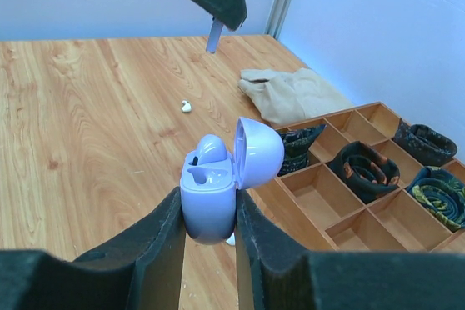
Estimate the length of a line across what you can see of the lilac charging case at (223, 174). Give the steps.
Actual size ≈ 4.7 cm
Opposite edges: (185, 225), (263, 124)
Size in the image = sqrt((263 - 185)^2 + (225 - 124)^2) = 128 px
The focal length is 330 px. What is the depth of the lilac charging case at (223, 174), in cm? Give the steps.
Distance from the camera = focal length * actual size / size in the image = 330 * 4.7 / 128 = 12.1 cm
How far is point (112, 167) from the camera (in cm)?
43.7
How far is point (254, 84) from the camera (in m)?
0.59
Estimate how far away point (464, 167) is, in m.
0.53
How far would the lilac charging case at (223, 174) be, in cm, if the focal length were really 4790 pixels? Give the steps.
Distance from the camera = focal length * actual size / size in the image = 4790 * 4.7 / 128 = 175.9 cm
